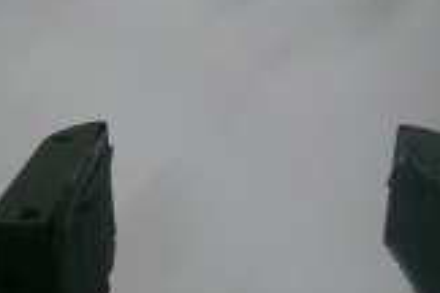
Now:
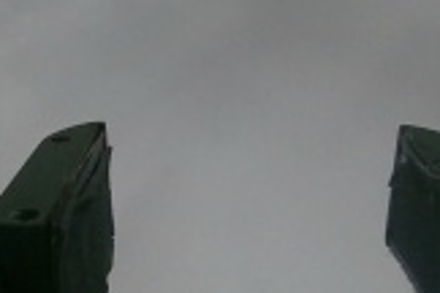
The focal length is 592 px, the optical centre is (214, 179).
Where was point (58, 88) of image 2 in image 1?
[60, 59]
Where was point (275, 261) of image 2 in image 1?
[291, 249]
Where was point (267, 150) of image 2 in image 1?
[283, 128]
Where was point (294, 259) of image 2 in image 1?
[311, 246]
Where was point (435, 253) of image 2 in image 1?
on the gripper
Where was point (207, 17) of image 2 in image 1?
out of view
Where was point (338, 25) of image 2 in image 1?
out of view
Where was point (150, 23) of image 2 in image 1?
out of view
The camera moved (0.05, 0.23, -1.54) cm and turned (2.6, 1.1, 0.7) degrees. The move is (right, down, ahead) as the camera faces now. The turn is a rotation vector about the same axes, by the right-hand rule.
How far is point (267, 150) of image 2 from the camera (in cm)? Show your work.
Same point in image 1: (283, 128)
Lens distortion: small
Without the rotation = (283, 128) rotated by (-2.6, -1.1, -0.7) degrees = (271, 154)
Disparity in x = 271 - 267 = 4 px, too small to triangulate
Estimated depth ≈ 24.9 cm
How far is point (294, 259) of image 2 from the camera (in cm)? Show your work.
Same point in image 1: (311, 246)
Lens distortion: small
Without the rotation = (311, 246) rotated by (-2.6, -1.1, -0.7) degrees = (301, 272)
Disparity in y = 272 - 259 = 13 px
Pixels from centre = 272 - 179 = 93 px
Depth = (focal length * move down - pixels from centre * move ahead) / disparity = (592 * 0.23 - 93 * (-1.54)) / 13 = (136.16 - (-143.22)) / 13 = 279.38 / 13 = 21.5 cm
